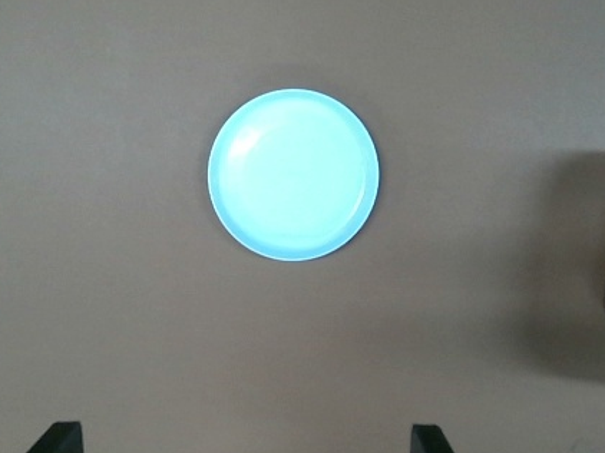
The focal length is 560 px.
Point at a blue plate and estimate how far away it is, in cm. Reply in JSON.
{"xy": [294, 161], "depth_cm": 61.3}
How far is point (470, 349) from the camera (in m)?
0.635
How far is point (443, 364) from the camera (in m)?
0.639
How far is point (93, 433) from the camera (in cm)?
66.9
